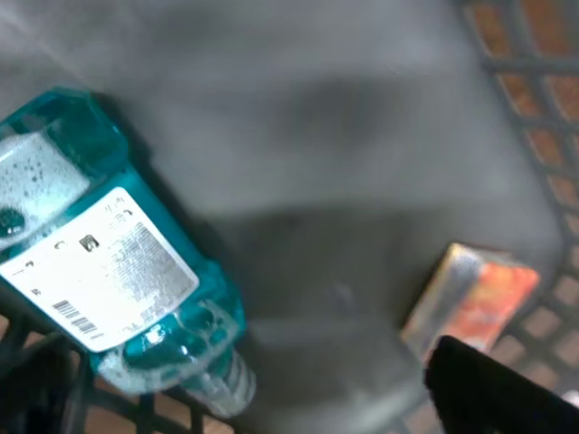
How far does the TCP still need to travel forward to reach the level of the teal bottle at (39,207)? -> 0.056m forward.
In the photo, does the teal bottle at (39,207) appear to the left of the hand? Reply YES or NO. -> YES
